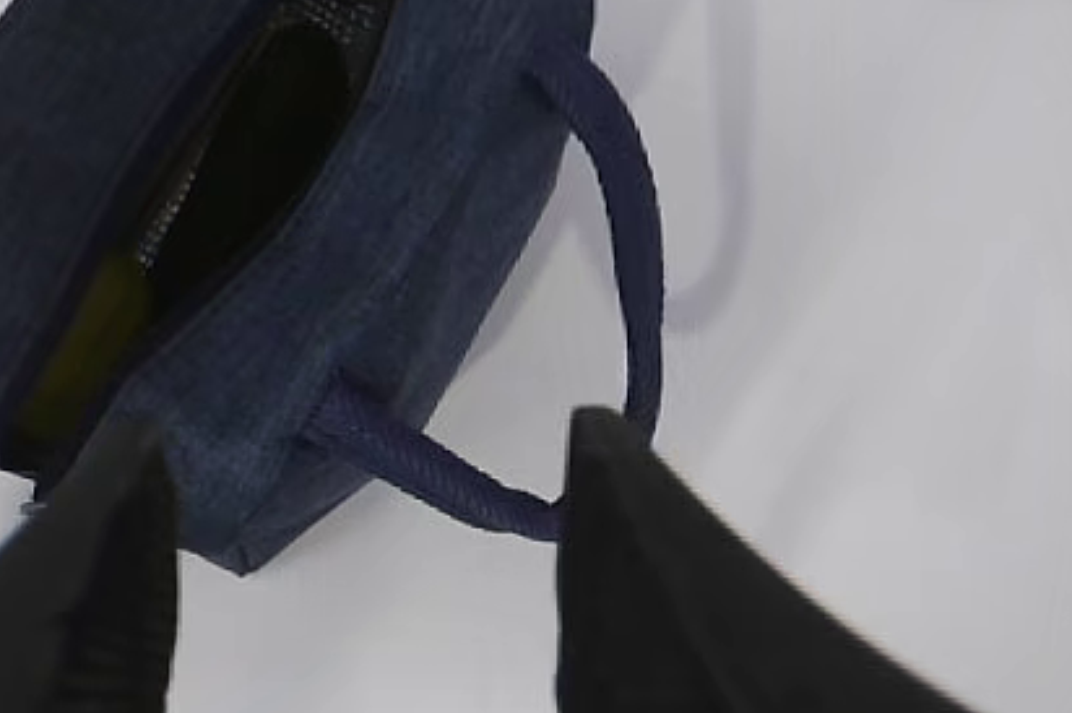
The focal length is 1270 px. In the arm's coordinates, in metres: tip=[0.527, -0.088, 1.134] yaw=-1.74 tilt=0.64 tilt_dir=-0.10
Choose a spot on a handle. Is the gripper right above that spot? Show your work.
Handle: at (352, 422)
Where the gripper would land: (394, 500)
Gap right in the picture ≈ -0.008 m
Gap up in the picture ≈ 0.019 m
Picture right, in the arm's axes = (cos(yaw), sin(yaw)) = (cos(-1.74), sin(-1.74)) = (-0.168, -0.986)
Picture up, in the arm's axes = (-sin(yaw), cos(yaw)) = (0.986, -0.168)
Move = gap right · picture right + gap up · picture up = -0.008 · (-0.168, -0.986) + 0.019 · (0.986, -0.168) = (0.020, 0.005) m
New position = tip + move = (0.527, -0.088) + (0.020, 0.005) = (0.547, -0.083) m
Length of the move = √(0.020² + 0.005²) = 0.021 m
Lined up (within 0.02 m)? 0.021 ≥ 0.02, so no
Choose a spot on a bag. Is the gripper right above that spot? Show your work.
Bag: at (253, 11)
Where the gripper would land: (394, 500)
Gap right in the picture ≈ -0.032 m
Gap up in the picture ≈ 0.120 m
Picture right, in the arm's axes = (cos(yaw), sin(yaw)) = (cos(-1.74), sin(-1.74)) = (-0.168, -0.986)
Picture up, in the arm's axes = (-sin(yaw), cos(yaw)) = (0.986, -0.168)
Move = gap right · picture right + gap up · picture up = -0.032 · (-0.168, -0.986) + 0.120 · (0.986, -0.168) = (0.124, 0.011) m
New position = tip + move = (0.527, -0.088) + (0.124, 0.011) = (0.651, -0.077) m
Length of the move = √(0.124² + 0.011²) = 0.124 m
Lined up (within 0.02 m)? 0.124 ≥ 0.02, so no
